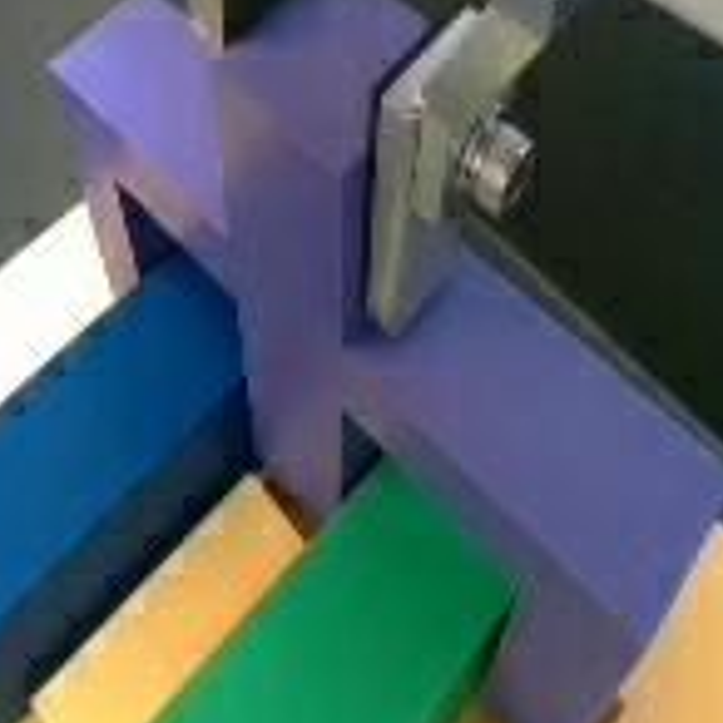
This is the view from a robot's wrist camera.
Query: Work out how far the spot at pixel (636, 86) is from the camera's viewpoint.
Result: 259 millimetres
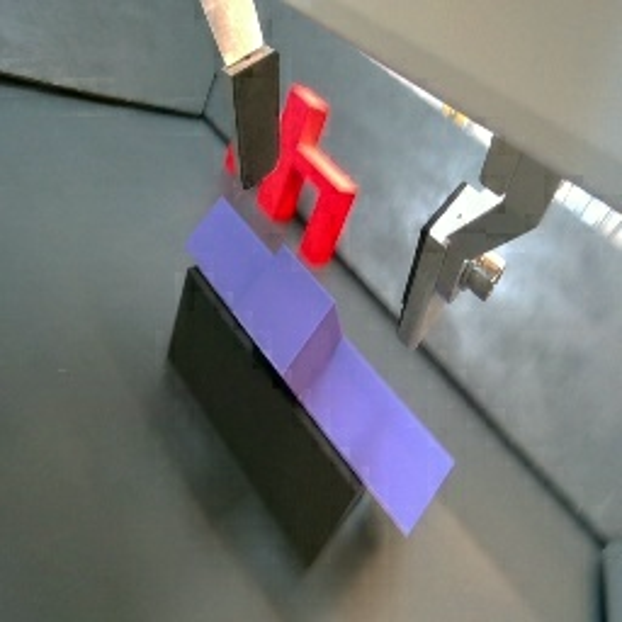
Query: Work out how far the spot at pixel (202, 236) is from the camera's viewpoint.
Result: 208 millimetres
